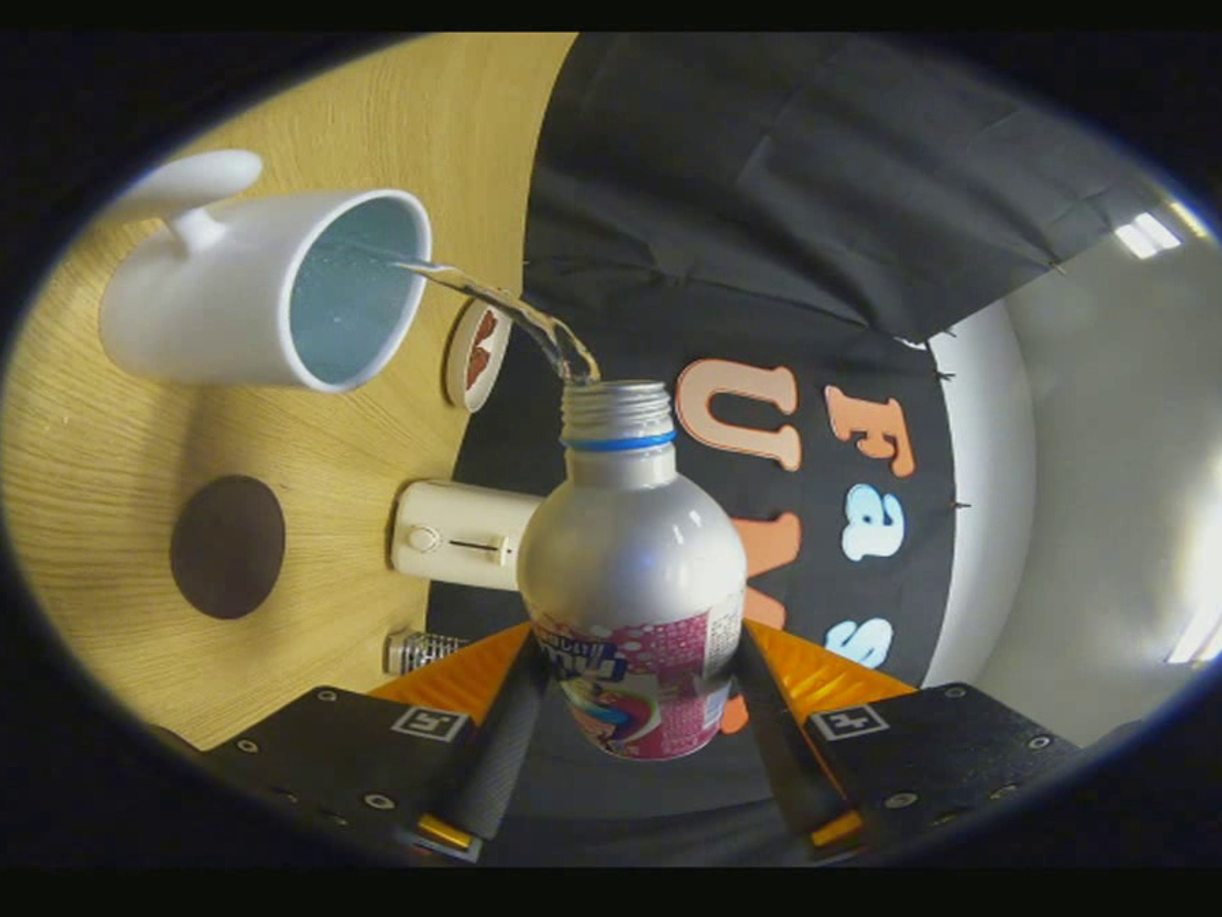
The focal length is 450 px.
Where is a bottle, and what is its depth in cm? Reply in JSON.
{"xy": [633, 550], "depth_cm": 10.3}
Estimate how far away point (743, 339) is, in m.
0.943
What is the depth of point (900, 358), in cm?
103.1
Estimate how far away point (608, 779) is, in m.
0.698
